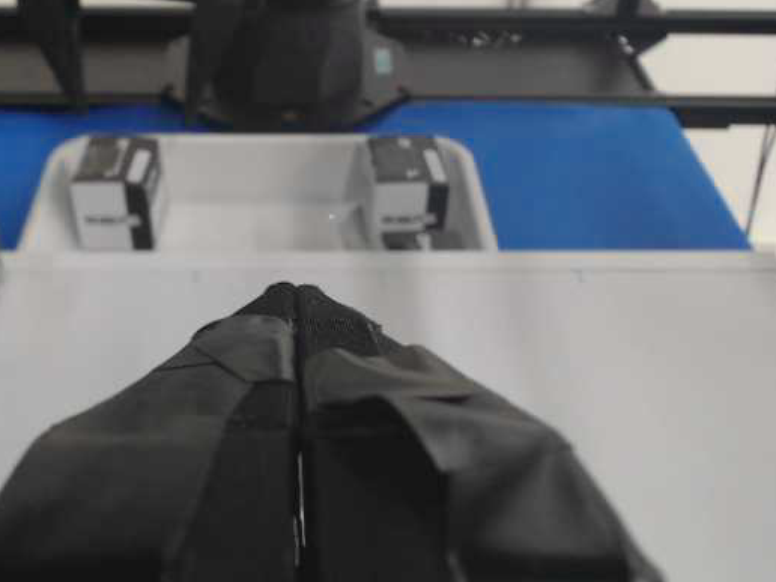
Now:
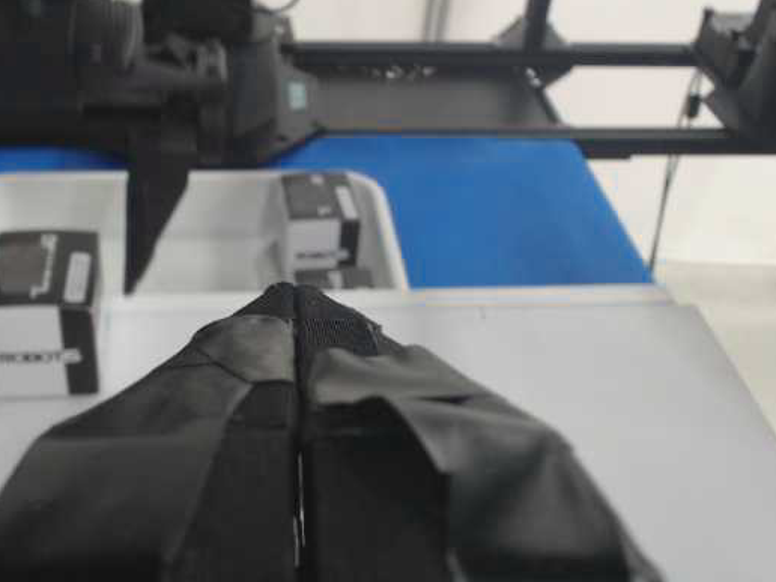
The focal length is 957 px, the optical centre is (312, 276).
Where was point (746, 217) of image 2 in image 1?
out of view
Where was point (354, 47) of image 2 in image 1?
[440, 13]
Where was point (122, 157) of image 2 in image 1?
[207, 120]
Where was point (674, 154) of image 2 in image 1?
[773, 123]
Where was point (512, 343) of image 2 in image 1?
[609, 307]
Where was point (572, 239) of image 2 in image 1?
[668, 208]
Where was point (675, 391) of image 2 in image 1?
out of view
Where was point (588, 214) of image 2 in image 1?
[685, 182]
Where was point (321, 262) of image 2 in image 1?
[407, 225]
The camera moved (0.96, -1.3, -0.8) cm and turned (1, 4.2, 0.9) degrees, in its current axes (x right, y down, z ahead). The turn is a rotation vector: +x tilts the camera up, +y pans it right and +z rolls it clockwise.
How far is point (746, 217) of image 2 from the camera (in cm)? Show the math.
Same point in image 1: out of view, so can't triangulate
Estimated depth ≈ 194.8 cm
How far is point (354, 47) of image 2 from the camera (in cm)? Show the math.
Same point in image 1: (440, 13)
Lens distortion: small
Without the rotation = (440, 13) rotated by (-1, -4.2, -0.9) degrees = (365, 31)
Disparity in y = 31 - 47 = -16 px
Pixels from centre = 31 - 276 = -245 px
Depth = (focal length * move down - pixels from centre * move ahead) / disparity = (957 * (-1.3) - (-245) * (-0.8)) / (-16) = (-1244.1 - 196) / (-16) = -1440.1 / (-16) = 90.0 cm
